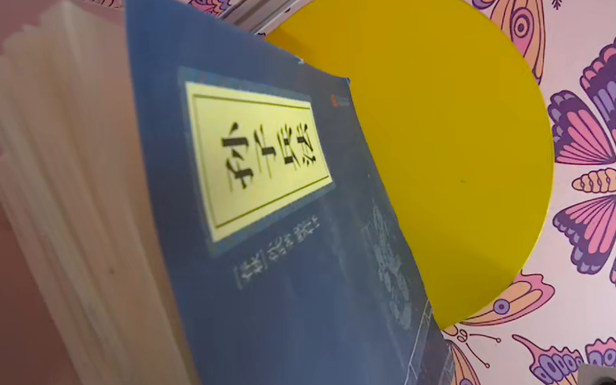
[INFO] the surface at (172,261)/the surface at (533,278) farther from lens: The surface at (533,278)
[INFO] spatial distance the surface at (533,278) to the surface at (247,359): 565 mm
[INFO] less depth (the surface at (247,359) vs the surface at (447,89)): The surface at (247,359)
